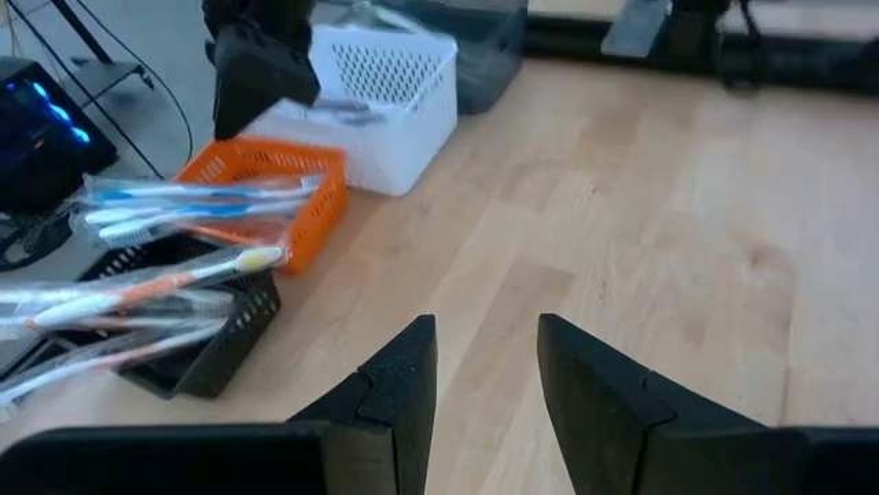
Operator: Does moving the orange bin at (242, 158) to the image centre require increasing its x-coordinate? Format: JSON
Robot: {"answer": "yes"}
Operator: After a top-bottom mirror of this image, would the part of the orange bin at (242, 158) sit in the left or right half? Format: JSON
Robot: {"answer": "left"}
